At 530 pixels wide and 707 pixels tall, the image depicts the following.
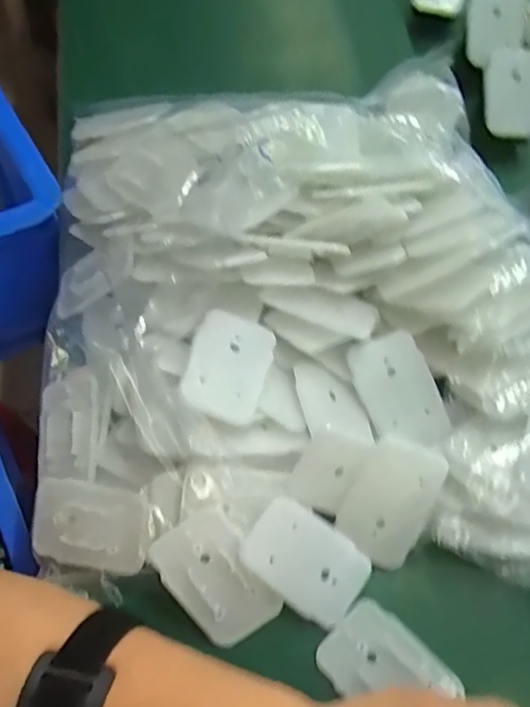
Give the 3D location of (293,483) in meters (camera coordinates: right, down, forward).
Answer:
(0.015, 0.069, 0.302)

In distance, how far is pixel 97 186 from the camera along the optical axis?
0.396 m

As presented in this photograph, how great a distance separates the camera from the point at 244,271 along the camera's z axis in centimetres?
34.2

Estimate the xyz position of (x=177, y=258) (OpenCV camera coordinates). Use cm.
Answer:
(-5.2, -5.4, 35.6)

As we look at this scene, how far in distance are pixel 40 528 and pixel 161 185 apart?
0.210 m

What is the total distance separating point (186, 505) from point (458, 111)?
312 millimetres

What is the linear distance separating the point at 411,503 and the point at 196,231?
0.194 m

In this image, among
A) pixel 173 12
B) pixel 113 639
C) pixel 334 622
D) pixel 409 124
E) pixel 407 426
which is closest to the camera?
pixel 113 639

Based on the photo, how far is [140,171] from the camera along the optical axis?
0.373 meters

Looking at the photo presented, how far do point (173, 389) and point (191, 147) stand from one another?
150 millimetres

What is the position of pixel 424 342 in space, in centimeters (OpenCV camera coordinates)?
(9.6, -0.5, 36.1)

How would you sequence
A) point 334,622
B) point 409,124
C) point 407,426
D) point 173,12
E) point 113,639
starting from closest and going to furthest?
1. point 113,639
2. point 334,622
3. point 407,426
4. point 409,124
5. point 173,12

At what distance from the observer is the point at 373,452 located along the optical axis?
0.304 meters

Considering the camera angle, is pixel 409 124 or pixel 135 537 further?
pixel 409 124

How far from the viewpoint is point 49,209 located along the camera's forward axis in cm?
40.5

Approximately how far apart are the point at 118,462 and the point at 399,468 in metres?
0.151

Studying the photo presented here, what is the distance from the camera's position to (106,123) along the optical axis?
1.425 feet

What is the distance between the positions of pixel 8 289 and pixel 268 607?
301 millimetres

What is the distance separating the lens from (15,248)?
0.413 m

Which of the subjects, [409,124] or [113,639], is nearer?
[113,639]

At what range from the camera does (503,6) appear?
49.6cm

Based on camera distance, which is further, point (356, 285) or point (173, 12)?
point (173, 12)

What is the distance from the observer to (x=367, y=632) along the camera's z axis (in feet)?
0.952
